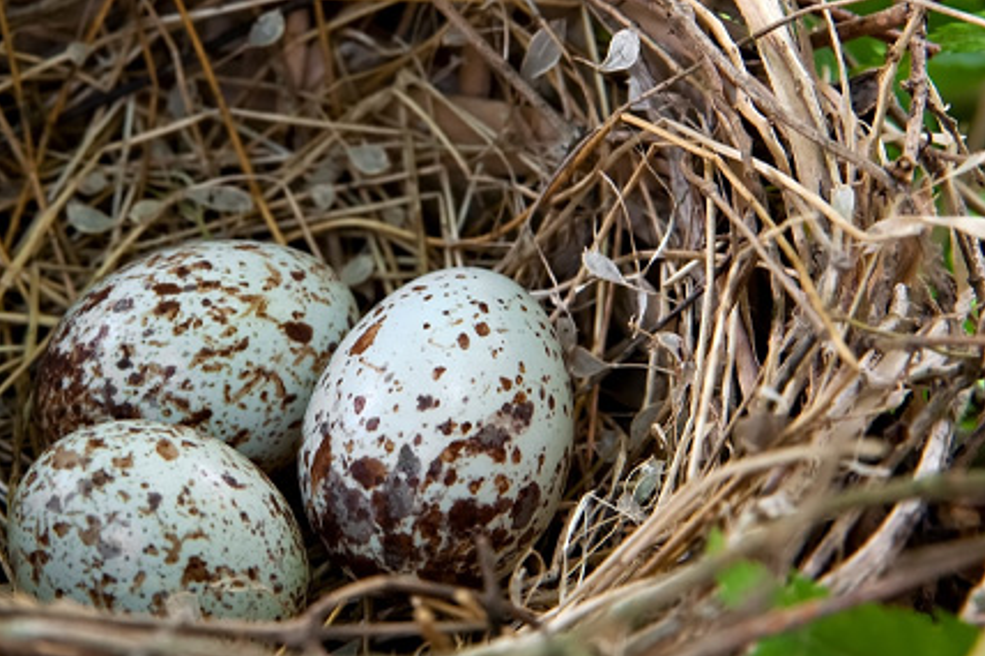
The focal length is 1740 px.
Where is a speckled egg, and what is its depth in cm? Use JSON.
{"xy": [199, 346], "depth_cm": 12.7}
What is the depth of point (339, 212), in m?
0.143
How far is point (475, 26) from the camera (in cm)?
13.6
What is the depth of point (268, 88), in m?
0.146
